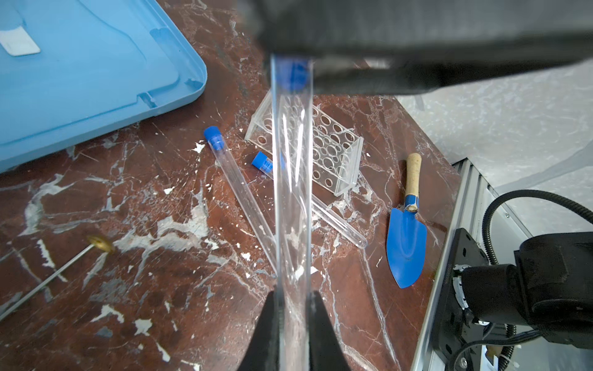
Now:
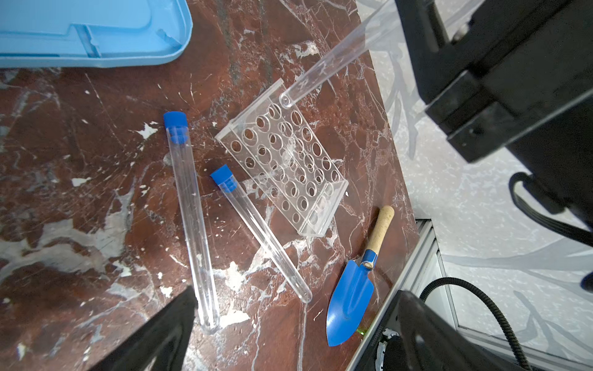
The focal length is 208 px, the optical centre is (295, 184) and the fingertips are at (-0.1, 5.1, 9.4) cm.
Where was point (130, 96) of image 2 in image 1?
[182, 128]
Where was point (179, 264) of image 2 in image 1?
[249, 235]
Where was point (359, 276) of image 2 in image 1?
[407, 221]
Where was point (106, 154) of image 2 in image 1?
[178, 169]
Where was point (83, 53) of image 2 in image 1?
[148, 109]
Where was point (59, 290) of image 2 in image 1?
[177, 263]
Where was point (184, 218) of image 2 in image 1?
[240, 201]
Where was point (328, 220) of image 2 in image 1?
[356, 171]
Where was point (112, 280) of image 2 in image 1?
[207, 252]
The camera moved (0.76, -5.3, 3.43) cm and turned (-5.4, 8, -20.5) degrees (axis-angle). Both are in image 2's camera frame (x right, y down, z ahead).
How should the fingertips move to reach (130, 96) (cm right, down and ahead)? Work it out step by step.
In image 1: (182, 128)
Lens distortion: small
With the camera's turn undone = (182, 128) rotated by (5.4, -8, 20.5) degrees = (171, 54)
Parallax in y = 54 - 96 = -42 px
Pixels from centre = 54 - 184 = -130 px
Depth = (focal length · move down - pixels from centre · move ahead) / parallax = (208 · (-5.3) - (-130) · 3.43) / (-42) = (-1102.4 - (-445.9)) / (-42) = -656.5 / (-42) = 15.6 cm
Right of the camera ≈ -12.4 cm
Down from the camera ≈ -6.2 cm
Offset = (right, down, depth) - fingertips = (-12.4, -6.2, 15.6) - (-0.1, 5.1, 9.4) = (-12.3, -11.3, 6.2) cm
Would the fingertips close on that exact spot? no
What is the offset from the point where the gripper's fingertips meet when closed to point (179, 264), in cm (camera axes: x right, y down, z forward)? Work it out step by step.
In image 1: (249, 235)
Lens distortion: small
With the camera's turn undone = (249, 235) rotated by (5.4, -8, 20.5) degrees = (207, 192)
Parallax in y = 192 - 264 = -72 px
Pixels from centre = 192 - 184 = 8 px
Depth = (focal length · move down - pixels from centre · move ahead) / parallax = (208 · (-5.3) - 8 · 3.43) / (-72) = (-1102.4 - 27.44) / (-72) = -1129.84 / (-72) = 15.7 cm
Right of the camera ≈ -8.7 cm
Down from the camera ≈ 5.6 cm
Offset = (right, down, depth) - fingertips = (-8.7, 5.6, 15.7) - (-0.1, 5.1, 9.4) = (-8.6, 0.5, 6.3) cm
Would the fingertips close on that exact spot? no
